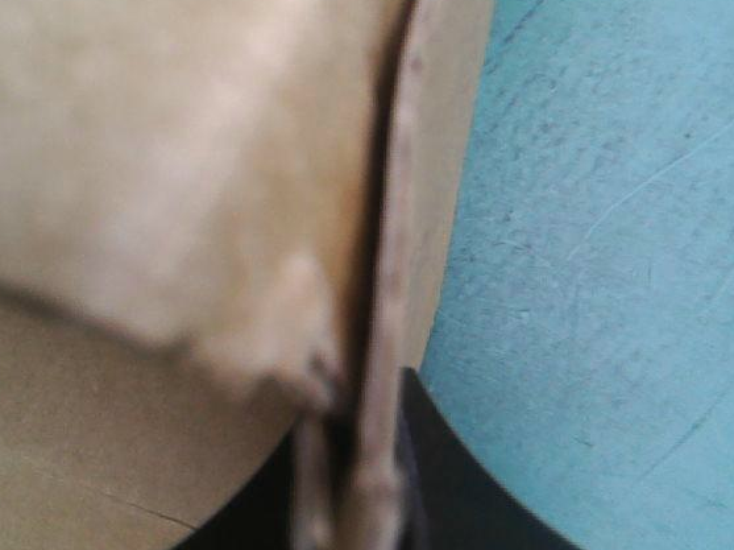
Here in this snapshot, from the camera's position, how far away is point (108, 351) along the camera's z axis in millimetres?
224

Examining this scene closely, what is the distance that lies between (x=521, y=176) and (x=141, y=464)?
173mm

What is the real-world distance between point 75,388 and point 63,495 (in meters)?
0.038

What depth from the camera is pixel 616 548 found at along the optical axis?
22.4 cm

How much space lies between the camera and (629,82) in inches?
10.08

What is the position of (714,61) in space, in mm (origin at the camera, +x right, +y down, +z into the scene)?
(135, -83, 254)

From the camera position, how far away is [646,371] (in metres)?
0.234

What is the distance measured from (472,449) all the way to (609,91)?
0.483 feet

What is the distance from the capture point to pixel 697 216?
24.3 cm

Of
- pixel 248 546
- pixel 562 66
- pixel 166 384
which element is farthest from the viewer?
pixel 562 66

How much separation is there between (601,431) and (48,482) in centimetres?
19.3

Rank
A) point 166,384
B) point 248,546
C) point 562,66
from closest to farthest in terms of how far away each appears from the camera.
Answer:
point 248,546, point 166,384, point 562,66

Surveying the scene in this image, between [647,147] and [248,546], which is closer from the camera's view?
[248,546]

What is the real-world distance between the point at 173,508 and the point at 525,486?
120 millimetres

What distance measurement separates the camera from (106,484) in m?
0.228

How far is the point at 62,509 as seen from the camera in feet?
0.754

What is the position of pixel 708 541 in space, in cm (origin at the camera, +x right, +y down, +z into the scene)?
(11.2, 8.7, 22.2)

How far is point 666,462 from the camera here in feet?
0.749

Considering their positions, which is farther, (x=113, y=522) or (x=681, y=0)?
(x=681, y=0)

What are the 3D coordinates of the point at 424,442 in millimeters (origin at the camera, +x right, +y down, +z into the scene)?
(8, 23, 92)

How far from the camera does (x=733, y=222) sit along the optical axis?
24.1 centimetres

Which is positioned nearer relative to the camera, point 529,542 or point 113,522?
point 529,542

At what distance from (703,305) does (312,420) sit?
0.188 meters
